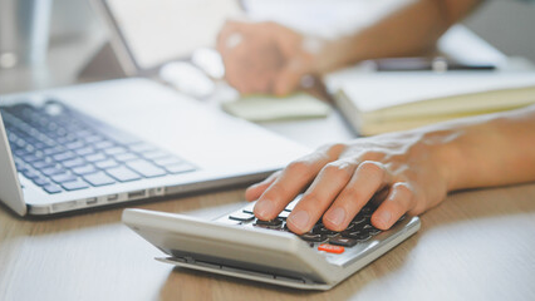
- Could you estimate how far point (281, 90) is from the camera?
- 107.5 cm
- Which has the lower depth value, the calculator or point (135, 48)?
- The calculator
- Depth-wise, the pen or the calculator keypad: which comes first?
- The calculator keypad
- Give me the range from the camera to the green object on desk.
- 101.9 cm
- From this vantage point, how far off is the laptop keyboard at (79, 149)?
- 86.9 cm
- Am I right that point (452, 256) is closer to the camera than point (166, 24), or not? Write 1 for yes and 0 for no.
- 1
